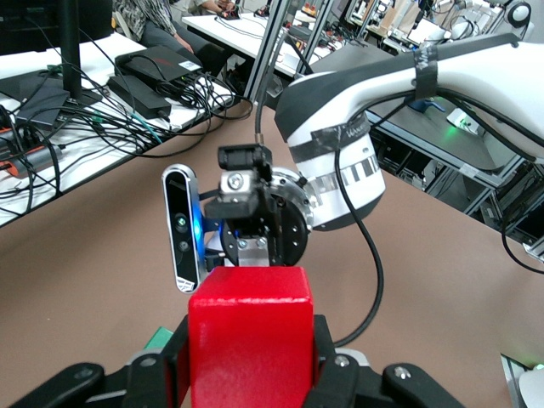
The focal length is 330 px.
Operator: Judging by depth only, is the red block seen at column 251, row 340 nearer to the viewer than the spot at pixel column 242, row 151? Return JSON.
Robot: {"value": true}
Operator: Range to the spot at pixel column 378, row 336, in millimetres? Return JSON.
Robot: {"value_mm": 649}
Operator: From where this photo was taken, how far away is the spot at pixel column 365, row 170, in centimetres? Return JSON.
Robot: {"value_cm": 37.4}
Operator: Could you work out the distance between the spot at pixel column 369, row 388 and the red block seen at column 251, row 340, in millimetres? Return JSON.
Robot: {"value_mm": 45}
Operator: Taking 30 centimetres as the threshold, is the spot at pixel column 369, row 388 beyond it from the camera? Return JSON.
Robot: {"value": false}
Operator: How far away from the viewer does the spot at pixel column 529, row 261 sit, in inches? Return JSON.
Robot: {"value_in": 44.5}
